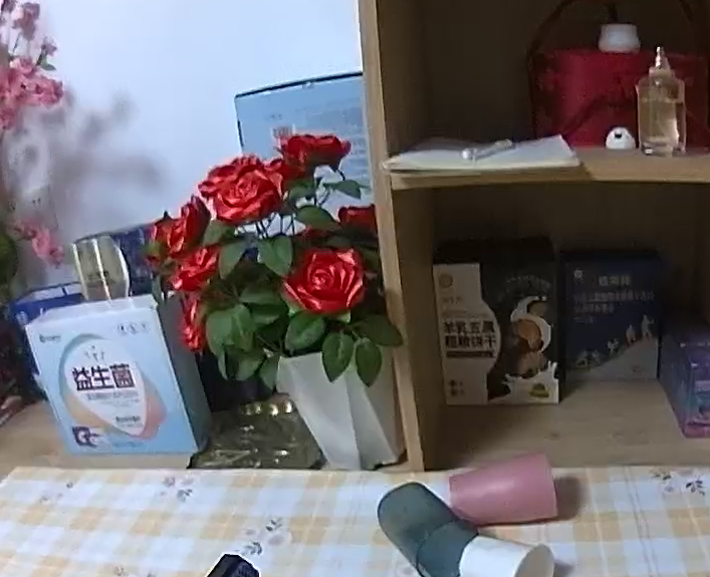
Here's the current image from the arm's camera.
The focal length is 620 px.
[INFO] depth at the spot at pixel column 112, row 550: 66 cm.
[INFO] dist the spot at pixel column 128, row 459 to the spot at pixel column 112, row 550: 28 cm.
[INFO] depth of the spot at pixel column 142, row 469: 90 cm.
